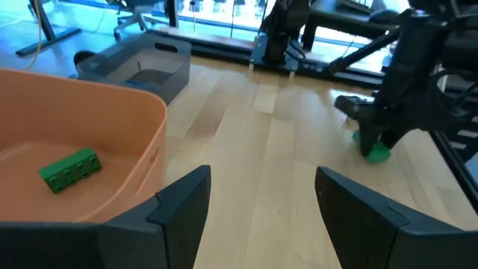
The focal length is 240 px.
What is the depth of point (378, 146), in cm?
41.5
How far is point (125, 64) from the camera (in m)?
0.527
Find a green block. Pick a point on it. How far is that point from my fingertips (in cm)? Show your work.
Where the fingertips would meet: at (263, 179), depth ≈ 11.0 cm
Green block: at (73, 168), depth ≈ 31.6 cm
Ahead = object depth - fingertip depth = 31.6 - 11.0 = 20.6 cm
Right of the fingertips ≈ -23.2 cm
Down from the fingertips ≈ 2.3 cm
Distance = √(ahead² + right² + down²) = √(20.6² + (-23.2)² + 2.3²) = 31.1 cm
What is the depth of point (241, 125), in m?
0.464
